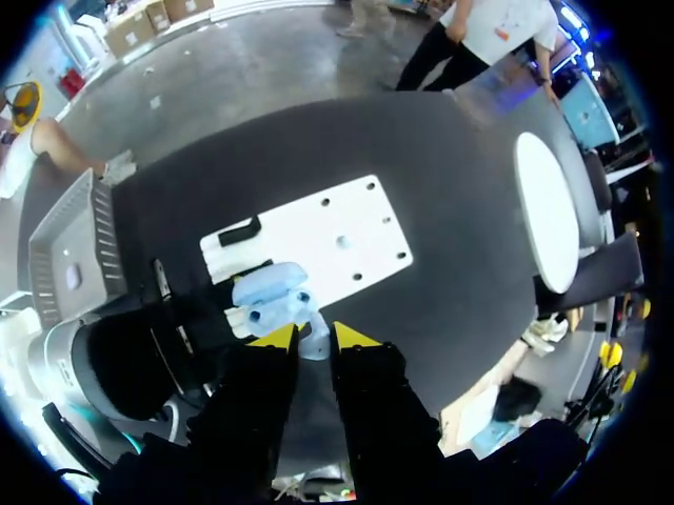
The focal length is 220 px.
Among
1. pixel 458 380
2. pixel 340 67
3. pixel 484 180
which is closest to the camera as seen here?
pixel 458 380

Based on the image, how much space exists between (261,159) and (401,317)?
1.120ft

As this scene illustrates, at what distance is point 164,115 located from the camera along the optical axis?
1059 mm

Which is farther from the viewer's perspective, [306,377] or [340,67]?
[340,67]

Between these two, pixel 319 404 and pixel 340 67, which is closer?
pixel 319 404

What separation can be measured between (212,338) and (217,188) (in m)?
0.231

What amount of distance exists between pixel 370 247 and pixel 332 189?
106 millimetres

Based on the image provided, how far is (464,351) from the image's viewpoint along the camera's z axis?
1.106ft

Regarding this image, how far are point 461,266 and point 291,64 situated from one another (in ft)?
5.542

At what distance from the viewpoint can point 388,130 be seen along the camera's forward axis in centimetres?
37.6

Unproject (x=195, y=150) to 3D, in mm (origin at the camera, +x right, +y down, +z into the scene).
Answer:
(-226, -167, 322)

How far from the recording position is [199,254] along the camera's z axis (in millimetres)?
300

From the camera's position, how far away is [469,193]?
0.383 meters

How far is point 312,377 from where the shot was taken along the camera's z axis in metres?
0.297

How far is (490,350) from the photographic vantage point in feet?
1.131

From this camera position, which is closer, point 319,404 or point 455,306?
point 319,404

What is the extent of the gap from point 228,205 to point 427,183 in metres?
0.346

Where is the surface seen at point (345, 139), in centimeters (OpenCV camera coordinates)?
(4.0, -18.7, 36.1)

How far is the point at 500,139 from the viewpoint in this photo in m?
1.391

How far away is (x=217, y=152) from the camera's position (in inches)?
12.87

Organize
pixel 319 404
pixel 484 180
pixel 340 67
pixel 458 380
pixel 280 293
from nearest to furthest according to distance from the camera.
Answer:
1. pixel 280 293
2. pixel 319 404
3. pixel 458 380
4. pixel 484 180
5. pixel 340 67

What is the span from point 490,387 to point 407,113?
172.3 centimetres

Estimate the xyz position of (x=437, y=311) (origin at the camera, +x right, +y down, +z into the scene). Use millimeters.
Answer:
(198, 116, 340)
